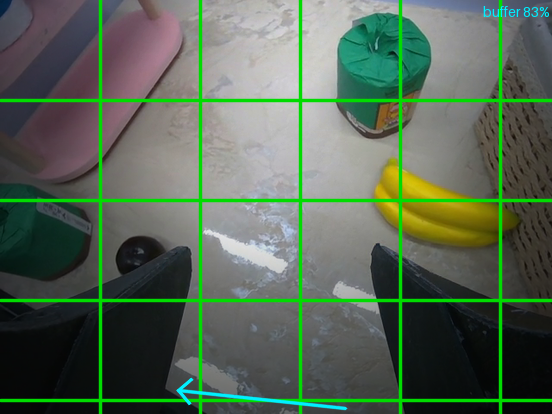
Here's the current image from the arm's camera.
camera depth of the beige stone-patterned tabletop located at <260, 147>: 0.523 m
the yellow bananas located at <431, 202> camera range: 0.380 m
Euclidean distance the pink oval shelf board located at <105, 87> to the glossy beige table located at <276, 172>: 0.367 m
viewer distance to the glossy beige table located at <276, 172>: 0.500 m
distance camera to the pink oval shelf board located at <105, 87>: 0.603 m
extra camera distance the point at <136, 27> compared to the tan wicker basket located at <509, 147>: 0.269 m
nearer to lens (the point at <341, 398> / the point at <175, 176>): The point at <341, 398>
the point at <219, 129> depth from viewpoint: 0.552 m
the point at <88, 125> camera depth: 0.570 m
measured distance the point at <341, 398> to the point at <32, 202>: 0.439 m
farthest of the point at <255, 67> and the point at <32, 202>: The point at <255, 67>
